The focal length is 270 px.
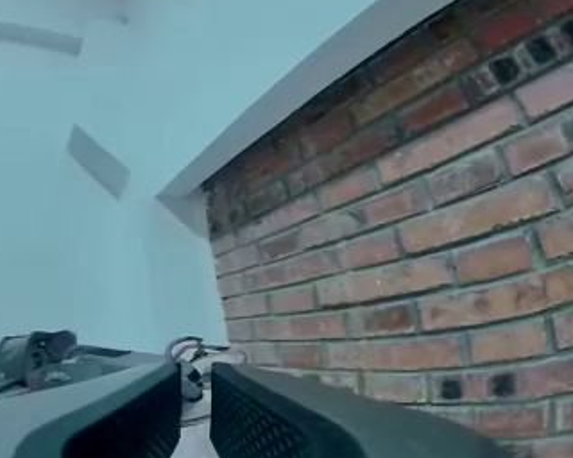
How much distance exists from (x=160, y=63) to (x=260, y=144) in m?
0.381

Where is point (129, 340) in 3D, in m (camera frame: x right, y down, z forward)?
(-0.389, 0.296, 0.581)

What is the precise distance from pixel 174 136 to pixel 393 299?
56.0 centimetres

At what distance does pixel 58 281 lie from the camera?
495mm

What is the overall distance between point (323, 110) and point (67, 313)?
2.457 ft

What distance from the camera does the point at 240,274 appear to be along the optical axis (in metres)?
0.660

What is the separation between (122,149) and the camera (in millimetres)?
647

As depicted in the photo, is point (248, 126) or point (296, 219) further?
point (296, 219)

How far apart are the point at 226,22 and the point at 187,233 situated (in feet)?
1.728

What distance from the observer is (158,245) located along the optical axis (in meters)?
0.643

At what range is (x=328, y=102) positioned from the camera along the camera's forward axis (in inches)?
20.63

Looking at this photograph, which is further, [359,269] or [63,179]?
[63,179]

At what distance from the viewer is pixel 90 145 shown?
591 mm

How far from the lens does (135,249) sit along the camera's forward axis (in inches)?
24.56

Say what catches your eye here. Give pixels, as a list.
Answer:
- glasses (194, 355)

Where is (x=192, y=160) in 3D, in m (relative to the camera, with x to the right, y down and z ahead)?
(-0.197, -0.152, 0.547)

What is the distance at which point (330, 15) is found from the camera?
34.8cm

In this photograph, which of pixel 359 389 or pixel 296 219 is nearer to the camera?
pixel 359 389
